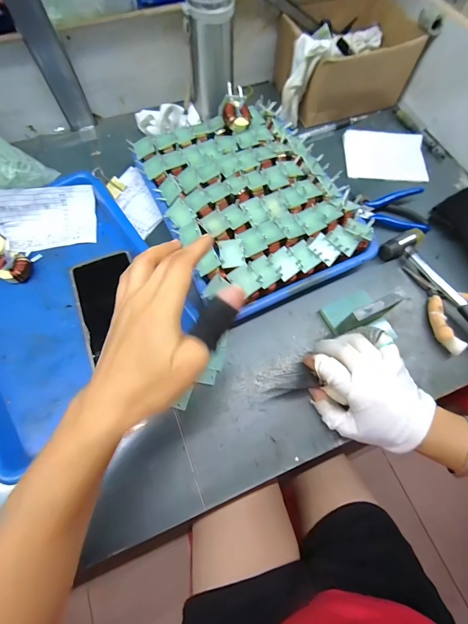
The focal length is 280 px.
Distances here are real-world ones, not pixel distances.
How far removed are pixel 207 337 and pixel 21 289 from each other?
0.32 meters

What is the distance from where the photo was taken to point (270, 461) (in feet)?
0.98

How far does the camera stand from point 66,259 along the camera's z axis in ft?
1.28

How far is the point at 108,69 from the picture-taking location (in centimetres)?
45.0

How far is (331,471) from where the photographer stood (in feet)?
1.70

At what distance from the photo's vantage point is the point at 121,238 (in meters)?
0.39

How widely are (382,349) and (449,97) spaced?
468 mm

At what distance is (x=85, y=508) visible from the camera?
0.20 m

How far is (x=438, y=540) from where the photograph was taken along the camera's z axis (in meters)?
0.87

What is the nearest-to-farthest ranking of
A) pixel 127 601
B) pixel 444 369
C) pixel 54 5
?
pixel 444 369 → pixel 54 5 → pixel 127 601

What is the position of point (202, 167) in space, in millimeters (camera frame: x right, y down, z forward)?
(-44, -206, 404)

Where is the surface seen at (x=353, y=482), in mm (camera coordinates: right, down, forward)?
(217, 310, 518)

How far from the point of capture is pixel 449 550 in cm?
85.1

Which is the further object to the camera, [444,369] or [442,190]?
[442,190]

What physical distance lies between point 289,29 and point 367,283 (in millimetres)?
426

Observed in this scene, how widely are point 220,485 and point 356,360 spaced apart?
7.32 inches

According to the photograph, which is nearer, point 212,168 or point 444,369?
point 444,369

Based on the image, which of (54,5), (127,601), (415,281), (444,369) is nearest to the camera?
(444,369)

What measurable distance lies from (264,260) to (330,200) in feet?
0.45

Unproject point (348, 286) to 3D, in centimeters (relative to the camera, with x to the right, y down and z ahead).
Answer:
(15.1, -3.3, 37.8)

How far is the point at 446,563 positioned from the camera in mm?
854

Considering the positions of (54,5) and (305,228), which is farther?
(54,5)

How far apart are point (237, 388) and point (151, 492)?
135mm
